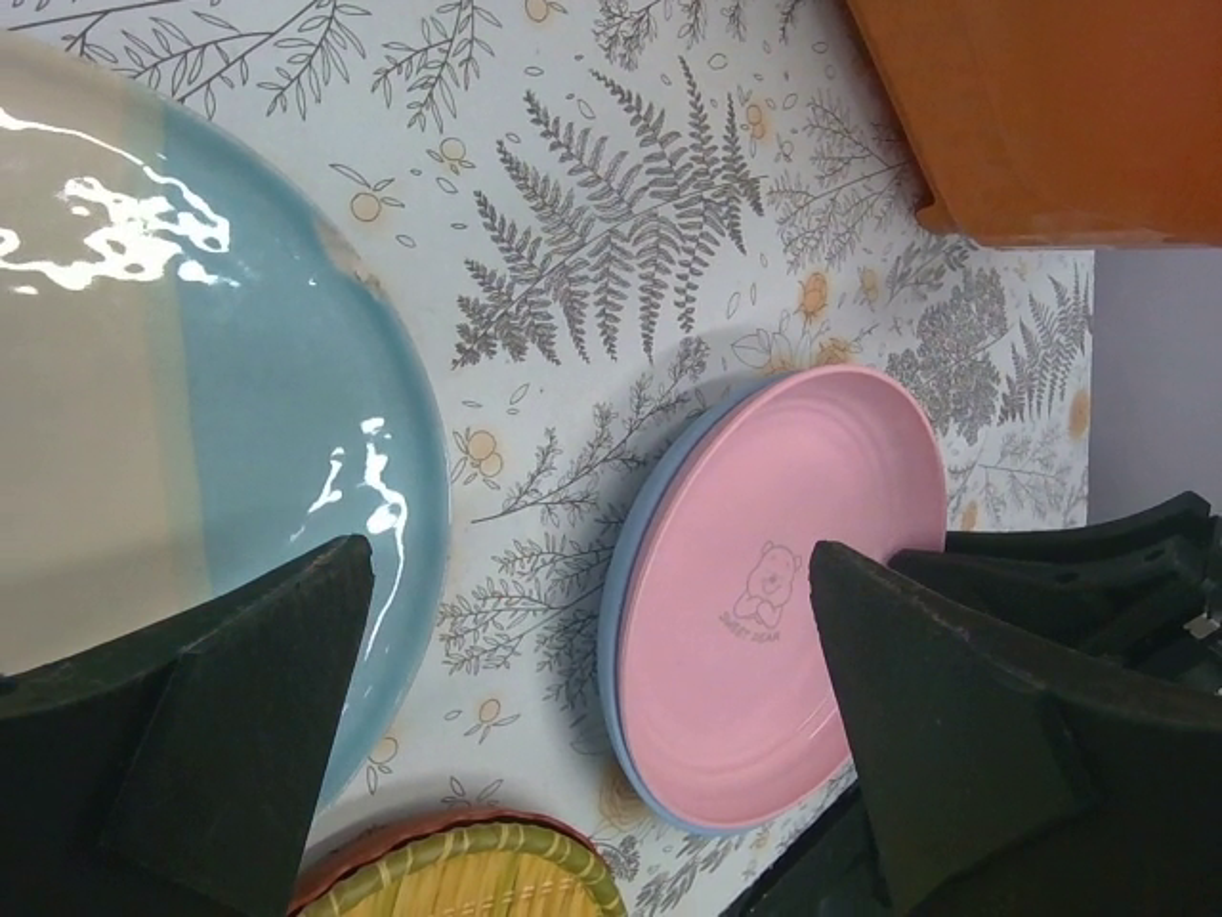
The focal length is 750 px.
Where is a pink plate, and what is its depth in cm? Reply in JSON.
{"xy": [783, 575], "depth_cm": 33.6}
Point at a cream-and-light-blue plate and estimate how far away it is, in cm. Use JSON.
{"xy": [193, 383], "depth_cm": 17.2}
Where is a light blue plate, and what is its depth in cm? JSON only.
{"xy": [615, 633], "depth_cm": 25.6}
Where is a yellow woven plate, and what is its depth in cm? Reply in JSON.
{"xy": [480, 881], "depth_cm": 24.9}
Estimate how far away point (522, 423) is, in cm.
25.3
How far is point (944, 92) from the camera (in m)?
0.306
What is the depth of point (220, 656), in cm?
9.2
